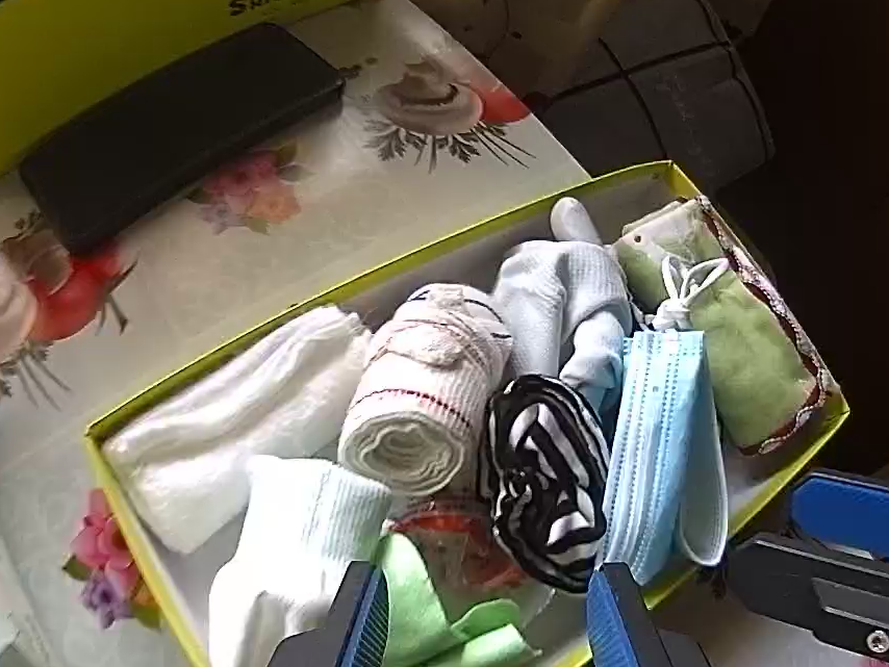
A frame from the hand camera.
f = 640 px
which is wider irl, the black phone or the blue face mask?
The black phone.
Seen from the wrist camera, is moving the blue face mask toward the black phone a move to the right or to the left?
Left.
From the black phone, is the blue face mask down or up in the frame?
Down.
